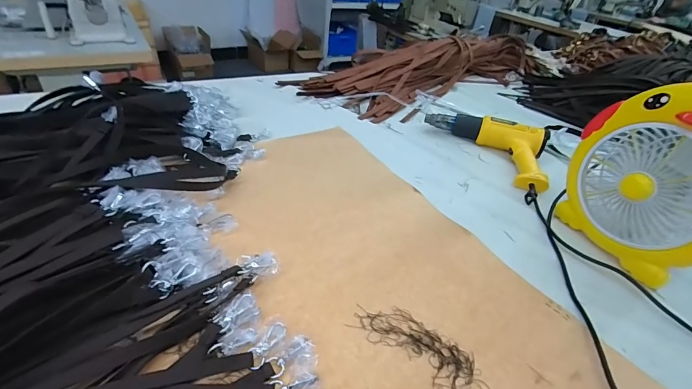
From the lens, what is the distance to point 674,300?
0.54 meters

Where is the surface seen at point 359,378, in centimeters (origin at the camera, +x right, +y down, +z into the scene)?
(1.5, 20.2, 38.3)

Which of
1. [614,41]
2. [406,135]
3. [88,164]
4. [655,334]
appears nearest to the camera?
[655,334]

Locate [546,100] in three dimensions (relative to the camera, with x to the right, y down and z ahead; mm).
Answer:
(625, -292, 1090)

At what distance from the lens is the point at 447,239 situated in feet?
1.86

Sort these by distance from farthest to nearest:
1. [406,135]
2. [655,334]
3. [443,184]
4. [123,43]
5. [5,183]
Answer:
1. [123,43]
2. [406,135]
3. [443,184]
4. [5,183]
5. [655,334]

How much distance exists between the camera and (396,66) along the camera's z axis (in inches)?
41.78

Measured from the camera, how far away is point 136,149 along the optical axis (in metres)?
0.62

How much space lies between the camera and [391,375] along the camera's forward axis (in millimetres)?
388

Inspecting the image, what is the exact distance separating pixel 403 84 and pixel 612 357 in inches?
32.41

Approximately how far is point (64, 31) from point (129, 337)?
1.31 metres

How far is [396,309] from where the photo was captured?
45.3 centimetres

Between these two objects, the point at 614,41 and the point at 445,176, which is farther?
the point at 614,41

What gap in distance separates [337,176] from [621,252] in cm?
48.8

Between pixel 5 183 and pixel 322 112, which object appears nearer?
pixel 5 183

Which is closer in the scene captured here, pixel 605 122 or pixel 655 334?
pixel 655 334

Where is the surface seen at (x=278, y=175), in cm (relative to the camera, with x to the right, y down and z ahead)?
(-12.9, -3.6, 67.5)

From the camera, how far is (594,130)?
0.57 meters

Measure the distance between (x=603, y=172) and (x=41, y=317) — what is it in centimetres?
83.9

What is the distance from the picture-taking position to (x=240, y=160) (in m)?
0.68

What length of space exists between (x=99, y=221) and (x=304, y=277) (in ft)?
0.92

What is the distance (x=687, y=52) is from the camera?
1.70 metres

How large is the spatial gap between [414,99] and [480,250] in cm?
58.2
